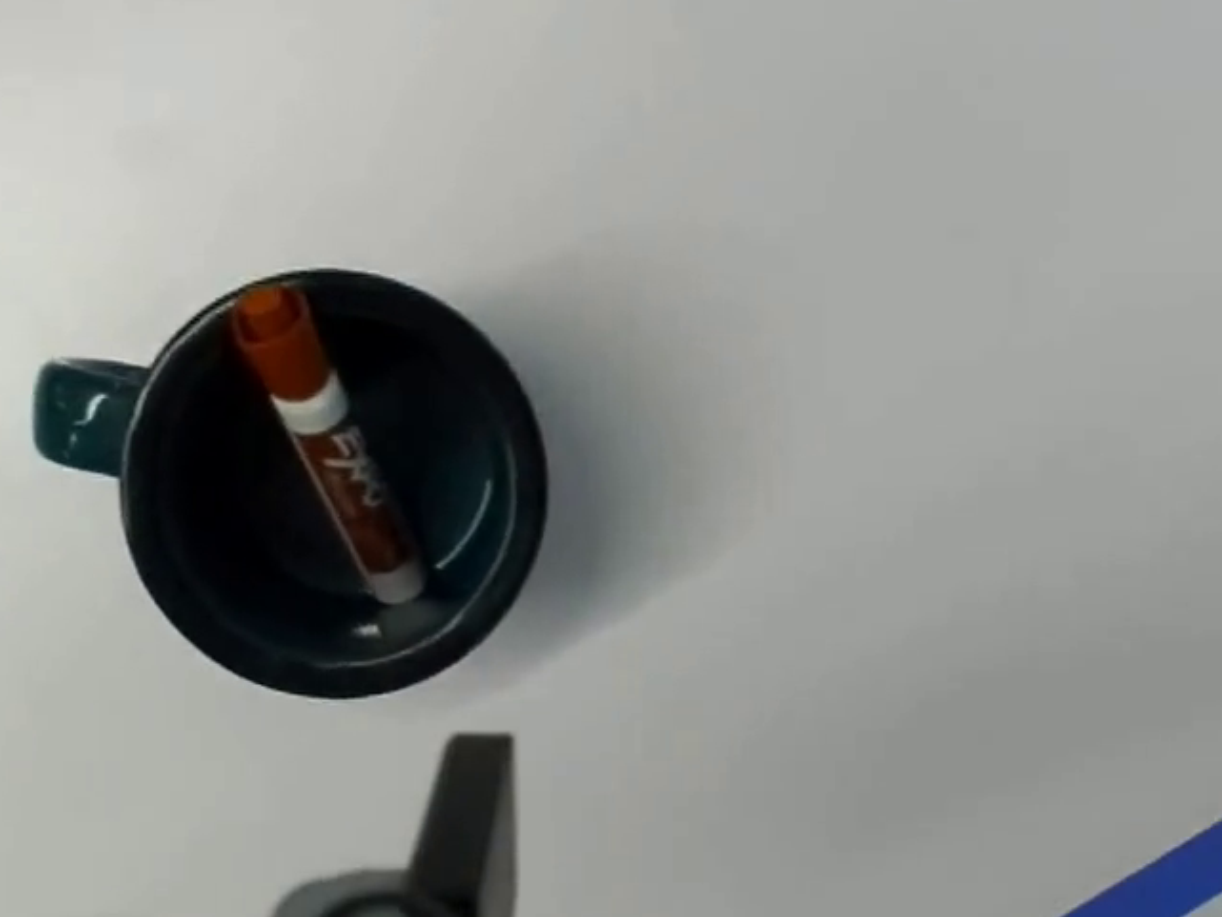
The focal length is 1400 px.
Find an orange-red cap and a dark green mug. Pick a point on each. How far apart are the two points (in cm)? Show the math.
Orange-red cap: pixel (269, 315), depth ≈ 31.2 cm
Dark green mug: pixel (166, 426), depth ≈ 33.3 cm
Offset across the image ≈ 3.7 cm
Depth offset = 33.3 - 31.2 = 2.1 cm
Straight-line distance = √(offset across the image² + depth offset²) = √(3.7² + 2.1²) = 4.3 cm
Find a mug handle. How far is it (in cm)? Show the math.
Position in the image: (90, 387)
Edge pixels: (72, 465), (96, 359)
Size in pixels = √((96 - 72)² + (465 - 359)²) = 109 px
Actual size ≈ 2.7 cm
Distance = focal length · actual size / size in pixels = 1400 · 2.7 / 109 = 34.7 cm
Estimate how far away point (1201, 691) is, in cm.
46.6
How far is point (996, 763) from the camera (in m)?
0.463
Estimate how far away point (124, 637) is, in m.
0.426
